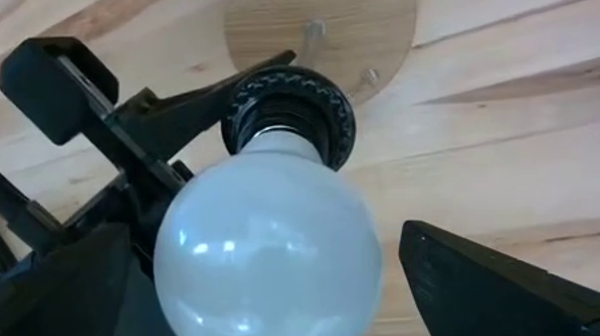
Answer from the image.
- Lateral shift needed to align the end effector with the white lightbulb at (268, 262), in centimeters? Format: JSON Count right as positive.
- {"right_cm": -0.4}
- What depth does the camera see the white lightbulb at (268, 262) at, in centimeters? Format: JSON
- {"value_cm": 9.4}
